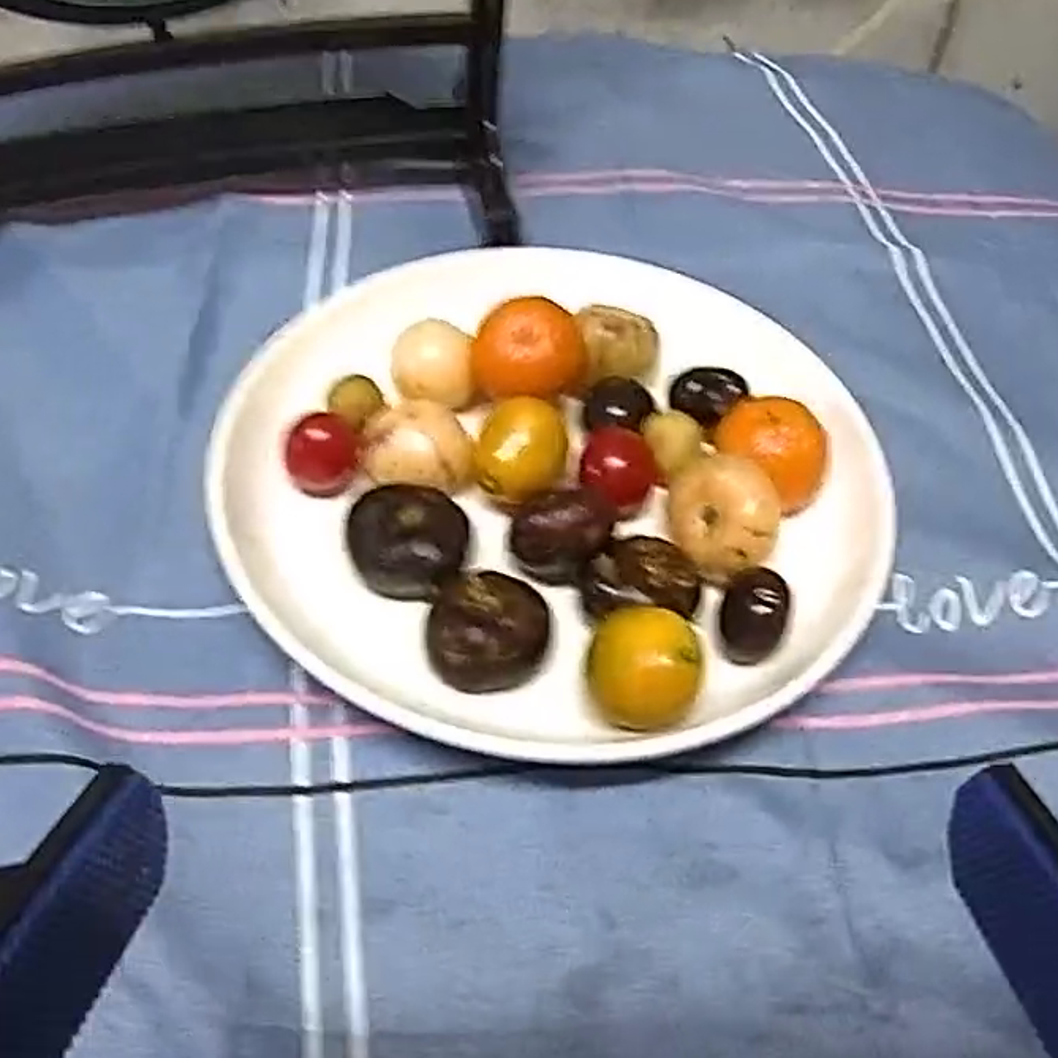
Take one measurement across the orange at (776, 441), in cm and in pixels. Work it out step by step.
True span ≈ 4.6 cm
Edge pixels: (735, 403), (822, 484)
Span in pixels = √((822 - 735)² + (484 - 403)²) = 119 px
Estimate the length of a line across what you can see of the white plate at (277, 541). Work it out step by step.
True span ≈ 25.4 cm
Edge pixels: (207, 505), (894, 505)
Span in pixels = 894 - 207 = 687 px
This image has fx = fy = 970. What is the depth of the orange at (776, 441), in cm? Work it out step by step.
Depth = focal length × true span / span in pixels = 970 × 4.6 / 119 = 37.5 cm
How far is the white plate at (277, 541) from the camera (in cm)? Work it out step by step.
Depth = focal length × true span / span in pixels = 970 × 25.4 / 687 = 35.9 cm
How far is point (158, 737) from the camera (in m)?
0.302
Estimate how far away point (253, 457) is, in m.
0.359
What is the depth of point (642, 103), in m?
0.603
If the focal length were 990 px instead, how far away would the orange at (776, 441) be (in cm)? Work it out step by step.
Depth = focal length × true span / span in pixels = 990 × 4.6 / 119 = 38.3 cm
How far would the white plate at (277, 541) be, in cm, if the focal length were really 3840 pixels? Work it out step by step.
Depth = focal length × true span / span in pixels = 3840 × 25.4 / 687 = 142.0 cm
